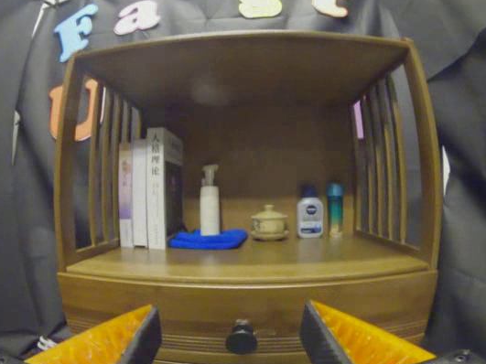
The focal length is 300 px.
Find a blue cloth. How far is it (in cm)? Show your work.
Location: (189, 240)
Endpoints: (171, 240), (245, 238)
Apparent span = √((245 − 171)² + (240 − 238)²) = 74 px
Physical span ≈ 15.1 cm
Distance from the camera = focal length × physical span / apparent span = 300 × 15.1 / 74 = 61.2 cm
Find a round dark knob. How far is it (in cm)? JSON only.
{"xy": [242, 339], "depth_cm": 29.9}
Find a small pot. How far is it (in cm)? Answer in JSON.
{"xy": [270, 222], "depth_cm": 62.8}
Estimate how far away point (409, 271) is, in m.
0.343
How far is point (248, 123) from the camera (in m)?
0.715
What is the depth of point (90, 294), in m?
0.361
